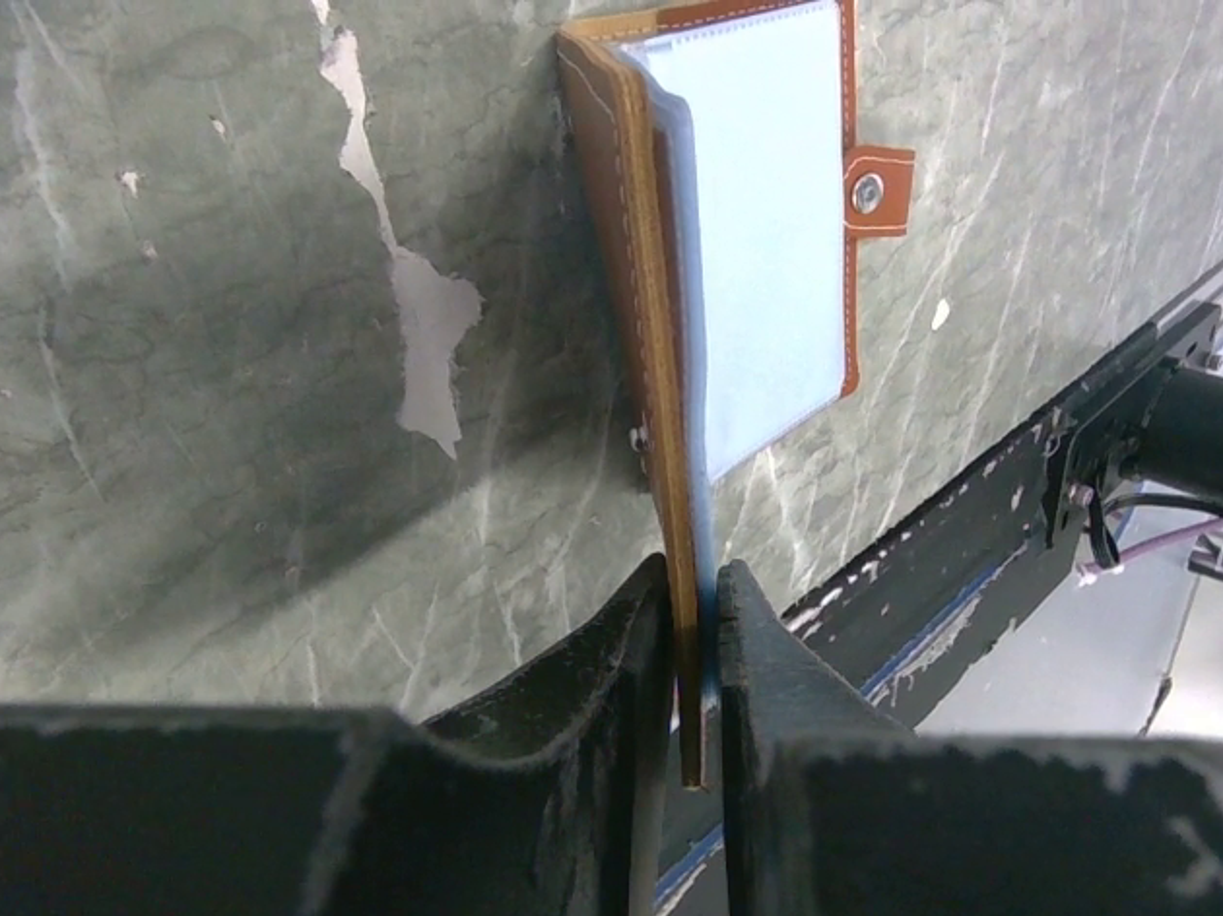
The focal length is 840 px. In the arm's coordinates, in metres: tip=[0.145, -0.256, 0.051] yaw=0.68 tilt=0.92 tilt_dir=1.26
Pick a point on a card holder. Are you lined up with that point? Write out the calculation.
Card holder: at (742, 193)
Spot straight below the gripper: (542, 488)
Error right in the image ≈ 0.044 m
Error up in the image ≈ 0.058 m
Image right, in the arm's axes = (cos(yaw), sin(yaw)) = (cos(0.68), sin(0.68)) = (0.778, 0.629)
Image up, in the arm's axes = (-sin(yaw), cos(yaw)) = (-0.629, 0.778)
Move = error right × image right + error up × image up = 0.044 × (0.778, 0.629) + 0.058 × (-0.629, 0.778) = (-0.002, 0.073) m
Target = tip + move = (0.145, -0.256) + (-0.002, 0.073) = (0.143, -0.183) m
Distance to move = √((-0.002)² + 0.073²) = 0.073 m
Lined up (within 0.02 m)? 0.073 ≥ 0.02, so no
